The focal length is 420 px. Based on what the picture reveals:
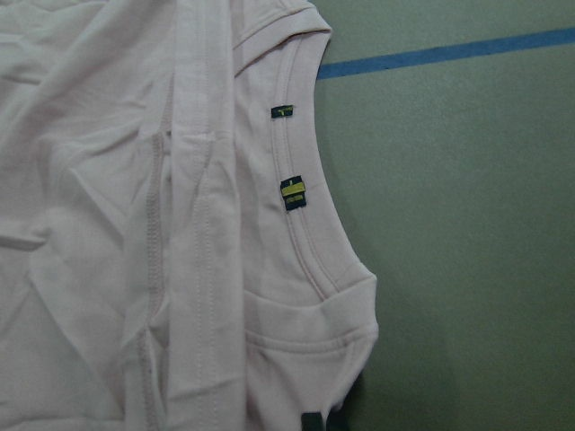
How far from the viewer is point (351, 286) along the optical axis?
0.187m

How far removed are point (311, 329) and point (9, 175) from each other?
19.5 cm

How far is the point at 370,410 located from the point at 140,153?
6.85 inches

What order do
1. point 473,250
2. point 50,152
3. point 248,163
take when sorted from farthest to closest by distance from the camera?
point 50,152 → point 248,163 → point 473,250

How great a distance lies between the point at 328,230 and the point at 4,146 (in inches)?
7.68

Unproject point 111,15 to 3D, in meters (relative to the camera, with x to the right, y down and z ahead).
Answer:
(-0.113, -0.126, 0.264)

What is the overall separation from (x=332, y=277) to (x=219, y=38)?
154 mm

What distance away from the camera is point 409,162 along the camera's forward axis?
212 millimetres

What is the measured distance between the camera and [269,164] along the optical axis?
21.9cm

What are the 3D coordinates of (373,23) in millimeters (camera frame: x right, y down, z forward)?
(50, -113, 246)

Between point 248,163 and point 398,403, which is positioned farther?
point 248,163

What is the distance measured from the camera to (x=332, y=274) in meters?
0.193

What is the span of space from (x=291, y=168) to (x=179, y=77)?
82mm

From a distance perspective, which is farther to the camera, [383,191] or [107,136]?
[107,136]

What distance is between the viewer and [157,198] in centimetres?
20.8

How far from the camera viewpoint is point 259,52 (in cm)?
24.8

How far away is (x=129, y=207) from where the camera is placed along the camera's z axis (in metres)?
0.219

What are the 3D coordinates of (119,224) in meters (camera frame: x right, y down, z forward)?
(-0.089, 0.006, 0.219)

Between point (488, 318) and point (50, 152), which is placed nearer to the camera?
point (488, 318)

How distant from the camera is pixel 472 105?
0.716 ft

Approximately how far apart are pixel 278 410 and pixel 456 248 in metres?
0.108

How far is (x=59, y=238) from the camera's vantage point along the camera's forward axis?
22.3 cm

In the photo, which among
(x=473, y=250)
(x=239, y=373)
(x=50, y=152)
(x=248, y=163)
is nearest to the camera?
(x=239, y=373)
